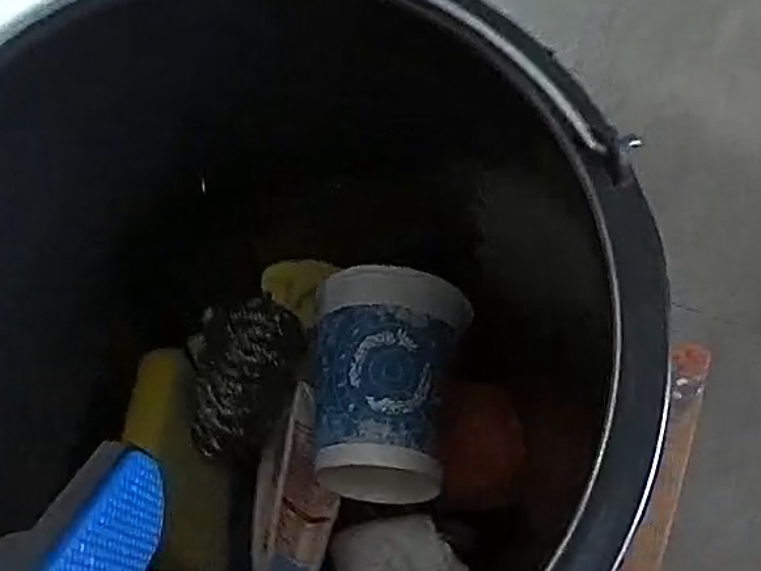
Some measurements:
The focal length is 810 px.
Which half of the photo would you search to find the part of the black bucket at (207, 115), left or right?
left
Which direction, left or right, would you tug the black bucket at (207, 115) to get it nearer the middle of the image?
right
